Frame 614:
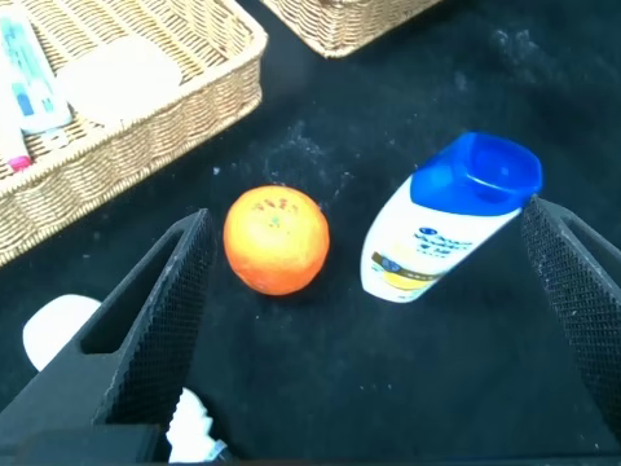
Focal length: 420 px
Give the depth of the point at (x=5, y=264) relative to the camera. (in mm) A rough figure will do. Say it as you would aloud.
Three hundred two millimetres
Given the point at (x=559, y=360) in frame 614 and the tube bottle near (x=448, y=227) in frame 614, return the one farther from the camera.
The point at (x=559, y=360) in frame 614
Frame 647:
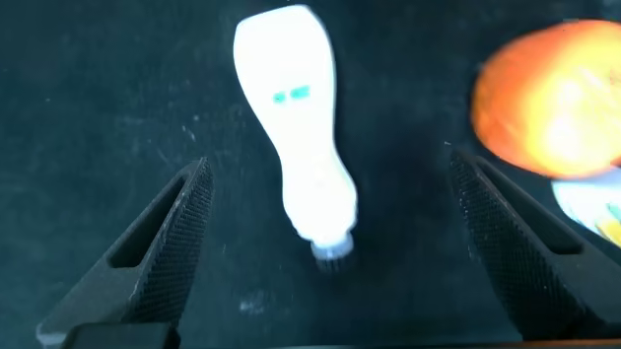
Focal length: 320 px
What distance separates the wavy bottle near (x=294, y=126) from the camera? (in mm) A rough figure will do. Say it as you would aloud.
One hundred sixty-two millimetres
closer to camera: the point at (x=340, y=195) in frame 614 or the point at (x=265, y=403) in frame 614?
The point at (x=265, y=403) in frame 614
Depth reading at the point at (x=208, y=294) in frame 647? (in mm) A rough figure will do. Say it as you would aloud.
Two hundred thirty-three millimetres
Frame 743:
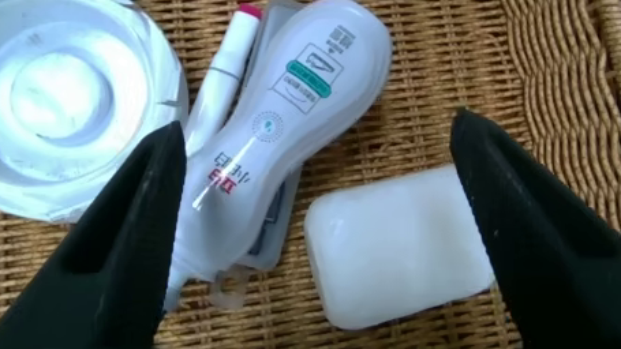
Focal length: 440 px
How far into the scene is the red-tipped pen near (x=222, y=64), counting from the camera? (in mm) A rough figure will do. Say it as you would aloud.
One hundred ninety-nine millimetres
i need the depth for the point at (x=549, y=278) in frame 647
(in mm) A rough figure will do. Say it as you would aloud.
Seventy-three millimetres
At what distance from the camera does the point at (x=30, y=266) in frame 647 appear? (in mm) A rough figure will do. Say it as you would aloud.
Two hundred eighteen millimetres
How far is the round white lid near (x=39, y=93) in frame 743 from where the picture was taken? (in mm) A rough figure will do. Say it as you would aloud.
One hundred seventy-six millimetres
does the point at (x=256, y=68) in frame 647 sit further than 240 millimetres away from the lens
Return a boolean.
False
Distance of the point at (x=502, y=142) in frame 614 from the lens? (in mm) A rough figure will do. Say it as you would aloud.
One hundred ninety-three millimetres
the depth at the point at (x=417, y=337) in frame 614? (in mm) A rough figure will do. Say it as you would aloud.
Three hundred fourteen millimetres
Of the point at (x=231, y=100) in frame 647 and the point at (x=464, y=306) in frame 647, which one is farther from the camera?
The point at (x=464, y=306) in frame 647
